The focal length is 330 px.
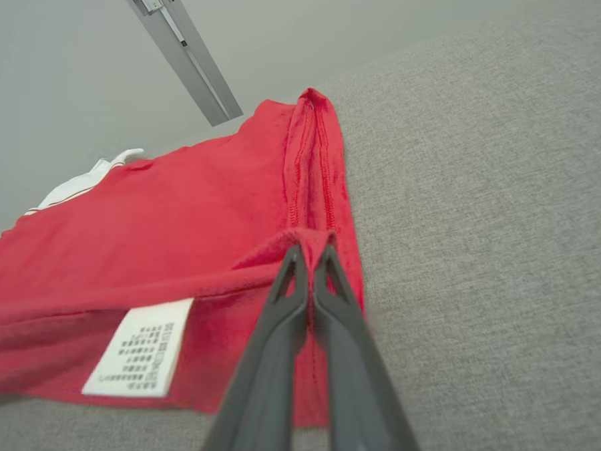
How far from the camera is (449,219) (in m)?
0.174

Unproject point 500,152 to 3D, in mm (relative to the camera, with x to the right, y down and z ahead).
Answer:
(116, -42, 191)

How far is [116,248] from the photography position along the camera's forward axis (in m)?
0.258

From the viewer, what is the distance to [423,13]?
572 mm

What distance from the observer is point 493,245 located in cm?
15.6

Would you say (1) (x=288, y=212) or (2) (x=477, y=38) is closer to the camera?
(1) (x=288, y=212)

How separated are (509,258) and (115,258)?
10.08 inches

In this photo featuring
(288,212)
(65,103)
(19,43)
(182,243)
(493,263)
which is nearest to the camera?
(493,263)

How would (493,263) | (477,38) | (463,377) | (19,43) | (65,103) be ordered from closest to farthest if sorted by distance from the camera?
(463,377), (493,263), (477,38), (19,43), (65,103)

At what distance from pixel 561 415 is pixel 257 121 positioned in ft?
0.885

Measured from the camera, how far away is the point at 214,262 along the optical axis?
0.676 feet

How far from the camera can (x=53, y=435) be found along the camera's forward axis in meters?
0.180

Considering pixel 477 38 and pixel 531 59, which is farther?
pixel 477 38

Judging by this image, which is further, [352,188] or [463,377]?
[352,188]

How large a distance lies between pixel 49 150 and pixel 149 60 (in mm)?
343

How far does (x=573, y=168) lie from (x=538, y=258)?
6.0cm

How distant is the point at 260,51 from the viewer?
2.002 feet

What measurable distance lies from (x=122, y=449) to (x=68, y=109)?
2.409ft

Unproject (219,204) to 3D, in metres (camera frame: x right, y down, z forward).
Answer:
(-0.060, -0.015, 0.244)

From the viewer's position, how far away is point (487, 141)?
0.200 meters

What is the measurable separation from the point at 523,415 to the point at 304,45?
635 mm

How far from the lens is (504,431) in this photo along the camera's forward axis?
0.114 metres

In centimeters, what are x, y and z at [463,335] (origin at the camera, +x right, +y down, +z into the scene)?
(6.8, 4.6, 13.7)
